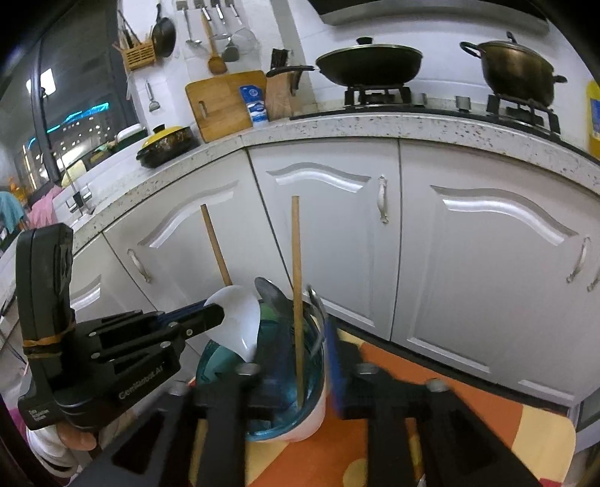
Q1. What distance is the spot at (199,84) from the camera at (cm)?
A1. 62.6 cm

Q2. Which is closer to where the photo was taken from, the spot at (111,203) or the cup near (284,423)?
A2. the cup near (284,423)

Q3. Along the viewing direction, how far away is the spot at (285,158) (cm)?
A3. 55.1 cm

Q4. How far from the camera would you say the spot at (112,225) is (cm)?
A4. 39.9 cm

